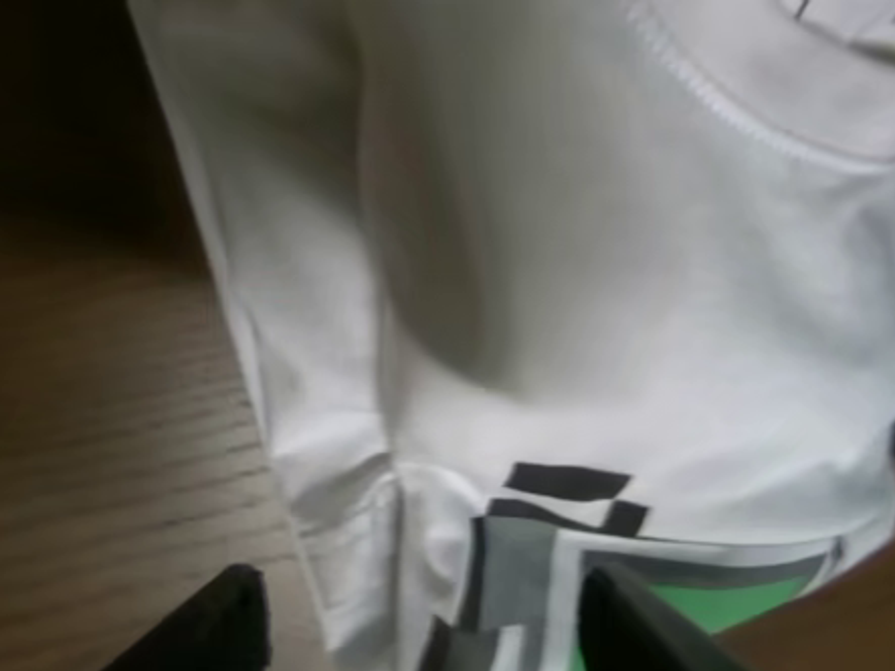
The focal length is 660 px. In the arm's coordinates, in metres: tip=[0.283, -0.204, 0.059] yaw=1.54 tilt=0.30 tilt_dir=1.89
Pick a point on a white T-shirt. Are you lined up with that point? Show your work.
White T-shirt: at (516, 188)
Spot straight below the gripper: (351, 436)
Error right in the image ≈ 0.030 m
Error up in the image ≈ 0.053 m
Image right, in the arm's axes = (cos(yaw), sin(yaw)) = (cos(1.54), sin(1.54)) = (0.031, 1.000)
Image up, in the arm's axes = (-sin(yaw), cos(yaw)) = (-1.000, 0.031)
Move = error right * image right + error up * image up = 0.030 * (0.031, 1.000) + 0.053 * (-1.000, 0.031) = (-0.052, 0.032) m
New position = tip + move = (0.283, -0.204) + (-0.052, 0.032) = (0.231, -0.172) m
Length of the move = sqrt((-0.052)^2 + 0.032^2) = 0.061 m
Lined up (within 0.02 m)? 0.061 >= 0.02, so no
